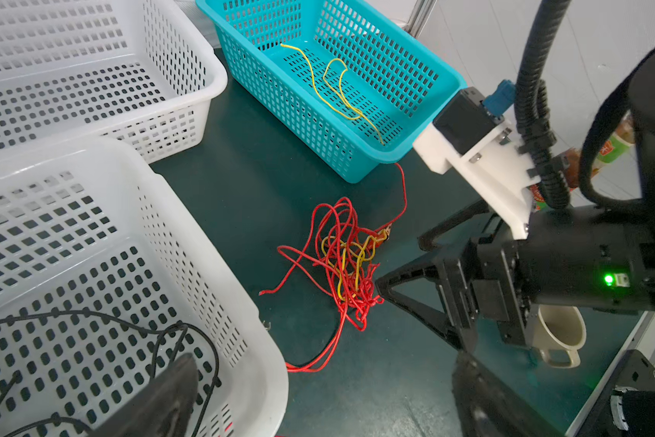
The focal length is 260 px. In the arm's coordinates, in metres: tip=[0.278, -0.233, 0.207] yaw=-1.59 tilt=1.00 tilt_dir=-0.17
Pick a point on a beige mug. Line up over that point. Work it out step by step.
Beige mug: pixel (560, 331)
Going straight down, the gripper lands at: (288, 375)
Error right in the image: about 0.353 m
Error up in the image: about 0.046 m
Image right, in the arm's axes = (cos(yaw), sin(yaw)) = (cos(-1.59), sin(-1.59)) = (-0.019, -1.000)
Image up, in the arm's axes = (-sin(yaw), cos(yaw)) = (1.000, -0.019)
Move = error right * image right + error up * image up = 0.353 * (-0.019, -1.000) + 0.046 * (1.000, -0.019) = (0.039, -0.354) m
Target = tip + move = (0.278, -0.233) + (0.039, -0.354) = (0.317, -0.587) m
Length of the move = sqrt(0.039^2 + (-0.354)^2) = 0.356 m
Already lined up (within 0.02 m)? 0.356 >= 0.02, so no
